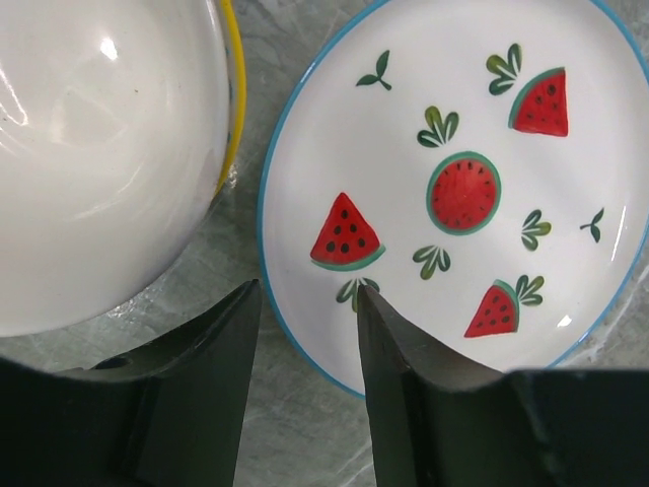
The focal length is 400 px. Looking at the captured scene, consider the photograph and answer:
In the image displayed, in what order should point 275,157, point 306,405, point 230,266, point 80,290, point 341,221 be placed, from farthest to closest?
1. point 306,405
2. point 230,266
3. point 341,221
4. point 275,157
5. point 80,290

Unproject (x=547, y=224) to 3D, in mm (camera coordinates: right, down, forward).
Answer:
(118, -11, 208)

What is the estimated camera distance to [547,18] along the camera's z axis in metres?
0.175

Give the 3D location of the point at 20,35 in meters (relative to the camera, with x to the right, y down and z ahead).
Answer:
(-0.088, -0.062, 0.115)

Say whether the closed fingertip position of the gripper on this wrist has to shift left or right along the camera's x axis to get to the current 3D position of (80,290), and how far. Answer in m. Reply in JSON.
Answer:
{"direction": "left", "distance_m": 0.054}

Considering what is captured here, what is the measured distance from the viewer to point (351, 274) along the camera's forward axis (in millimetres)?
190

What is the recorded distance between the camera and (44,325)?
3.74 inches

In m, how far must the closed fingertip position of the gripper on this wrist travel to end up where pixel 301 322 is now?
0.036

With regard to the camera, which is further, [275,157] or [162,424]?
[275,157]

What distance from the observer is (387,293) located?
0.649ft

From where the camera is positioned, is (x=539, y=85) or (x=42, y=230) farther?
(x=539, y=85)

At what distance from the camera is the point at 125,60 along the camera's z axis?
0.120 metres

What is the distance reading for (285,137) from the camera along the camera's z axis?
6.08 inches

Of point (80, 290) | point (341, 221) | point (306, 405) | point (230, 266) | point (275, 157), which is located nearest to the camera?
point (80, 290)

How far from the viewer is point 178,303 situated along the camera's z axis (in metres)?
0.204

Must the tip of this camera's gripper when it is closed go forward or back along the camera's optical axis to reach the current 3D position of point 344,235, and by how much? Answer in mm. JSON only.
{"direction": "forward", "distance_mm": 33}

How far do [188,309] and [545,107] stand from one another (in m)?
0.203

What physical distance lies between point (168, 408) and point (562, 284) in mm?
221

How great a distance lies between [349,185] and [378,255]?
3.8 centimetres

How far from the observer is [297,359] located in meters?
0.228

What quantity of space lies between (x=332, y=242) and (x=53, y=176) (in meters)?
0.109

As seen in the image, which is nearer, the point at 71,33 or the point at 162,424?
the point at 162,424

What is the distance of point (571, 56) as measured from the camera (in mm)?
183

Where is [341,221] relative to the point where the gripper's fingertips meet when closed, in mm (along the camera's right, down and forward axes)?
(14, -29, 31)

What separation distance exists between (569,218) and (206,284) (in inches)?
7.69

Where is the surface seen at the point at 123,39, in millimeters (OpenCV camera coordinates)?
(-60, -62, 117)

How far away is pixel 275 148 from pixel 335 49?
0.044 metres
